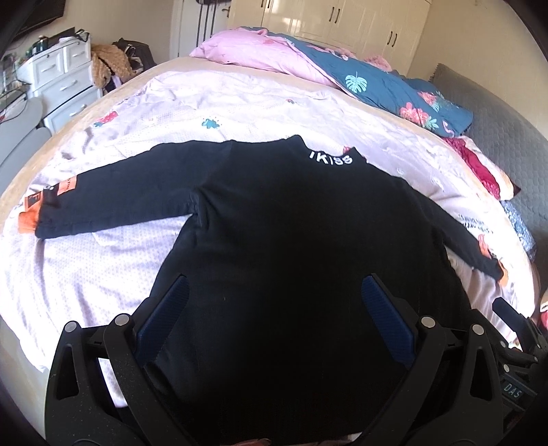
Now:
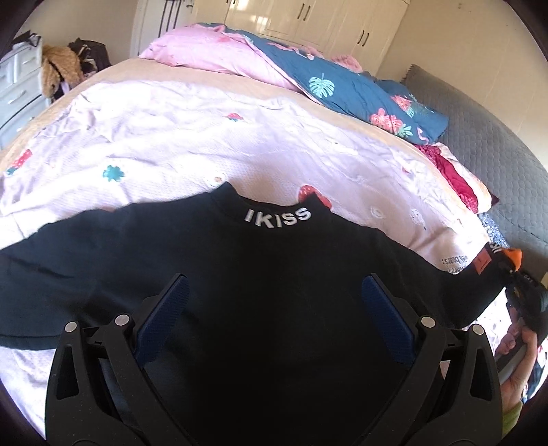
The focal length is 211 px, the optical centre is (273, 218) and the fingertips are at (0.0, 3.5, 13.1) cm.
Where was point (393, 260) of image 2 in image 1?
[415, 200]
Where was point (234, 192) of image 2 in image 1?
[302, 140]
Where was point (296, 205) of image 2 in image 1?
[341, 155]
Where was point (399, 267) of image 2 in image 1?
[420, 205]
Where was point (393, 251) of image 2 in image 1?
[415, 195]
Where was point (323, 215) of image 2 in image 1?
[361, 162]
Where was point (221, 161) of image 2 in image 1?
[288, 126]
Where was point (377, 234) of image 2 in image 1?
[402, 181]
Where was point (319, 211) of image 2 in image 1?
[358, 159]
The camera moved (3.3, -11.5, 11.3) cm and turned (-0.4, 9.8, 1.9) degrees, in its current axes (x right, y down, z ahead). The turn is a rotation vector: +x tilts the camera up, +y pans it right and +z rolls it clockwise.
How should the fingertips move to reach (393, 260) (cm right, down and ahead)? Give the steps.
Match in image 1: (415, 200)
Lens distortion: too large to triangulate
Estimated depth ≈ 27.7 cm
Right of the camera ≈ 18.0 cm
Down from the camera ≈ 6.3 cm
From the fingertips = (right, down, depth) - fingertips = (18.0, 6.3, 27.7) - (0.0, 3.5, 13.1) = (18.0, 2.8, 14.6) cm
Is that point where the fingertips would close? no
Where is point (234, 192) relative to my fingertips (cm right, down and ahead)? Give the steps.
Match in image 1: (302, 140)
Lens distortion: too large to triangulate
Estimated depth ≈ 26.2 cm
Right of the camera ≈ -5.0 cm
Down from the camera ≈ -3.2 cm
From the fingertips = (right, down, depth) - fingertips = (-5.0, -3.2, 26.2) - (0.0, 3.5, 13.1) = (-5.0, -6.7, 13.1) cm
Is that point where the fingertips would close? no
